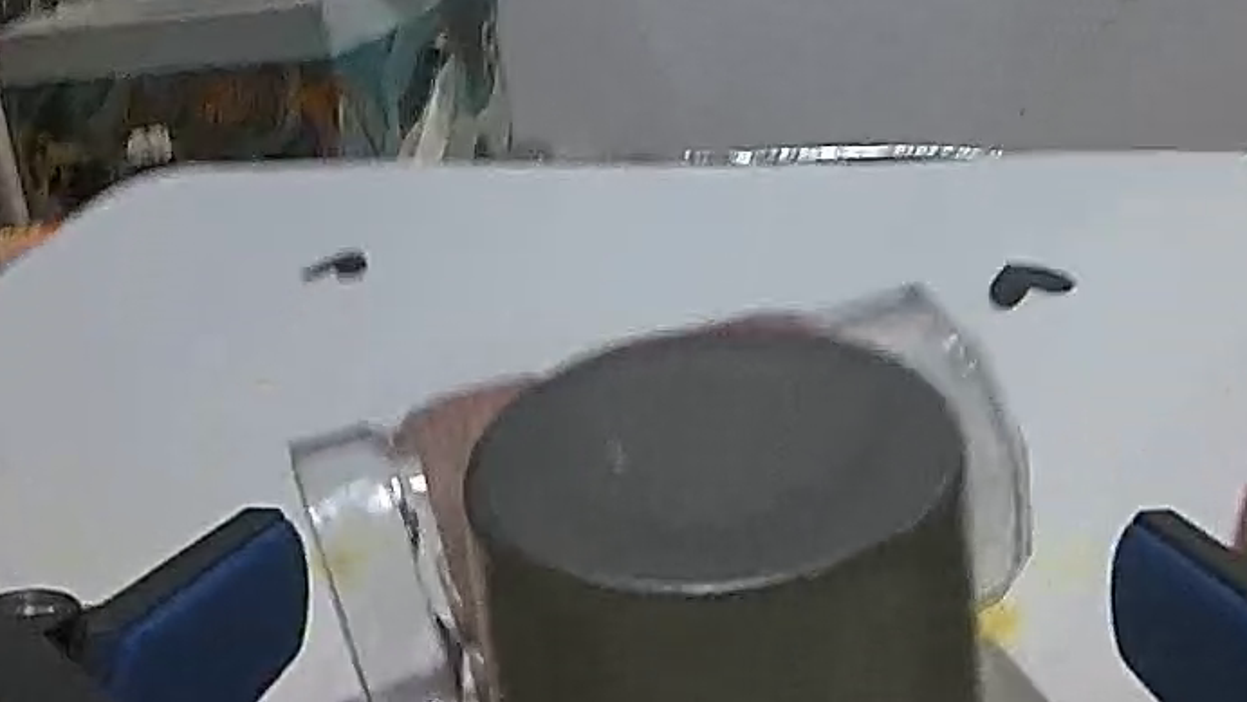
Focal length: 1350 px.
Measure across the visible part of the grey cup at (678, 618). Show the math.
Actual size ≈ 5.7 cm
Edge pixels: (481, 628), (979, 603)
Size in pixels = sqrt((979 - 481)^2 + (628 - 603)^2) = 499 px
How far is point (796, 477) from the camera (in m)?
0.14
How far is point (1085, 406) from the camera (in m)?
0.35
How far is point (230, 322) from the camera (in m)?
0.45
